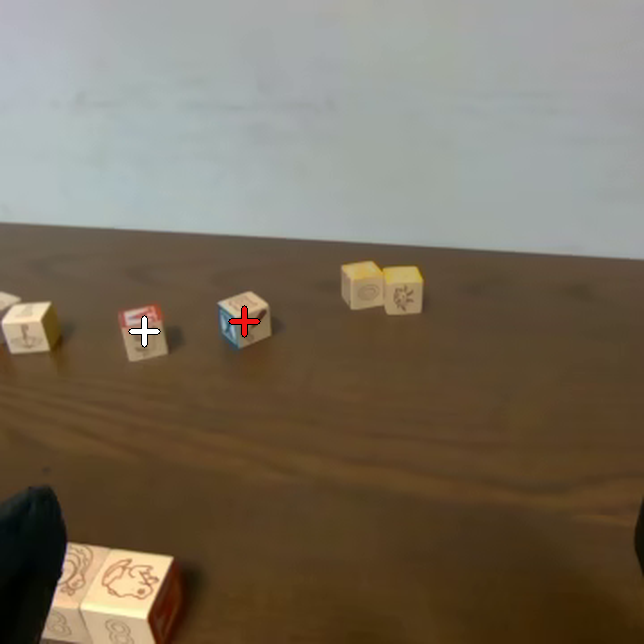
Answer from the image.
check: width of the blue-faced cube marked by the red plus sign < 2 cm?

No.

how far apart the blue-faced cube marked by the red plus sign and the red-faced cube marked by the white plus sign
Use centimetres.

Approximately 7.3 cm.

